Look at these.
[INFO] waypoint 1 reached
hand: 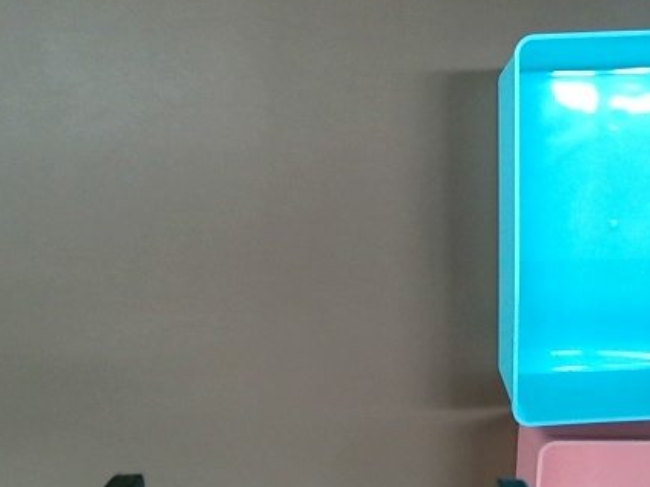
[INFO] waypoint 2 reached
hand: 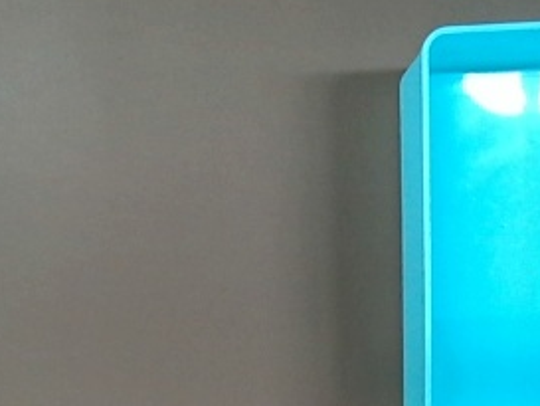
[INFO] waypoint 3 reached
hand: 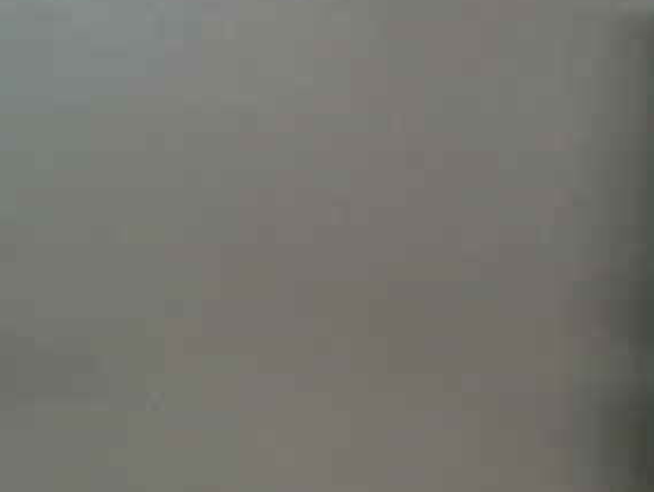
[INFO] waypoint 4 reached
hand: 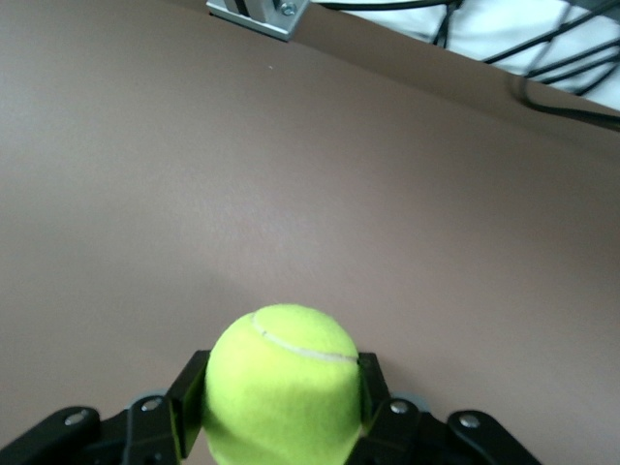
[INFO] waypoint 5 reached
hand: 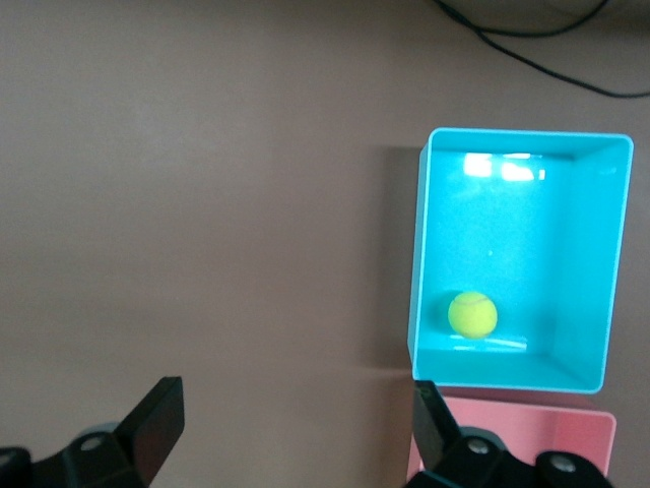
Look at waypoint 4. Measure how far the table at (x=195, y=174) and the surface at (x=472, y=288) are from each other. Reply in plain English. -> About 203 millimetres, straight-line.
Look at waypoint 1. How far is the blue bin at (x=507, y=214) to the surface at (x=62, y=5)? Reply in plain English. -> ~444 millimetres
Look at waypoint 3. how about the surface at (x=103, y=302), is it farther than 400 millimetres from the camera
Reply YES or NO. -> YES.
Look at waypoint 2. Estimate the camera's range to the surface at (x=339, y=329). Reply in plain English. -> I'd say 572 millimetres.
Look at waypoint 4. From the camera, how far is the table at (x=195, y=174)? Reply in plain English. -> That's 271 millimetres.
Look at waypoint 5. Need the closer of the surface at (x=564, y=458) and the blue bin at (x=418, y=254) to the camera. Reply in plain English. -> That would be the surface at (x=564, y=458).
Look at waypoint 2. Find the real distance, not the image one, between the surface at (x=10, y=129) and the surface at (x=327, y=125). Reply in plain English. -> It comes to 228 millimetres.
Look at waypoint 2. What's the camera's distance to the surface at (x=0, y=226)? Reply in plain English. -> Estimated at 555 millimetres.
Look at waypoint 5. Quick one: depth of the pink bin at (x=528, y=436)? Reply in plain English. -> 600 millimetres or so.
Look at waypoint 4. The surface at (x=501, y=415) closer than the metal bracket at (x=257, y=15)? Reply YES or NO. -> YES.
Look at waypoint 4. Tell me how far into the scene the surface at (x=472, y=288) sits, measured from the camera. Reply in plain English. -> The surface at (x=472, y=288) sits about 233 millimetres away.
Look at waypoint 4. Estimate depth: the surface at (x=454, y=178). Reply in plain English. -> Roughly 250 millimetres from the viewpoint.
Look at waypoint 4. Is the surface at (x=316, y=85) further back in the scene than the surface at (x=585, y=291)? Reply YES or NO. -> YES.
